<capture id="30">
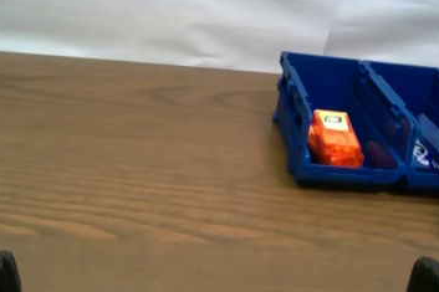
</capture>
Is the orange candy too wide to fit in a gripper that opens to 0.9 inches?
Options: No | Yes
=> Yes
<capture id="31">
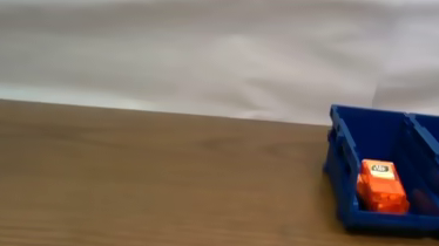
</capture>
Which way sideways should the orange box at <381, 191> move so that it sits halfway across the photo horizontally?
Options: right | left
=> left
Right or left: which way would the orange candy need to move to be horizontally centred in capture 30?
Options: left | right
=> left
